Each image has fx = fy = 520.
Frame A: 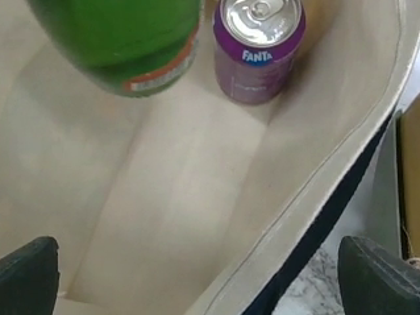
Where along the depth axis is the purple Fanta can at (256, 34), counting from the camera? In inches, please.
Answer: 13.8
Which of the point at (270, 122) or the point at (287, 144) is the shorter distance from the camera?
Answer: point at (287, 144)
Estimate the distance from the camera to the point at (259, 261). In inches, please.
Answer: 7.5
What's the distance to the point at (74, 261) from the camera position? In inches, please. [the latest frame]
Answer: 16.6
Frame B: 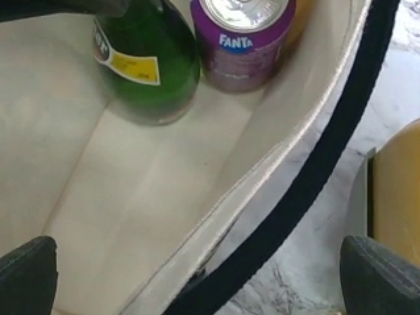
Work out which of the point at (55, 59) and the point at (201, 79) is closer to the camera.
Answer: point at (55, 59)
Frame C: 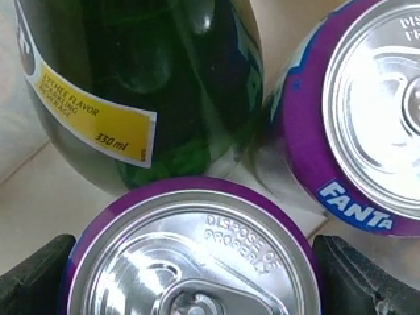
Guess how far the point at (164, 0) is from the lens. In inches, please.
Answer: 4.1
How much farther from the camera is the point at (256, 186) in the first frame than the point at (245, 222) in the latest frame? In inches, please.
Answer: 11.8
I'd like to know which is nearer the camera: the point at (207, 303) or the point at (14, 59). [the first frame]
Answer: point at (207, 303)
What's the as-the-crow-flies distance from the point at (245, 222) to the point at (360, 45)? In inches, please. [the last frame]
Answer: 1.9
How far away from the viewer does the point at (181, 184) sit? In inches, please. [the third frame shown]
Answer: 4.5
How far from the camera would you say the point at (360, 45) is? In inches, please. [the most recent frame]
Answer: 4.8
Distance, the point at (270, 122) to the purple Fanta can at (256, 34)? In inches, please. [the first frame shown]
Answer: 4.4
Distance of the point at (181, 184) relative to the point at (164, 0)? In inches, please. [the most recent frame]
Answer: 1.5
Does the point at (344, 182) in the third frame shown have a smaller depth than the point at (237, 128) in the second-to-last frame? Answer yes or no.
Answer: yes
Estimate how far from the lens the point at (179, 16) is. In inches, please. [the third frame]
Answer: 4.2
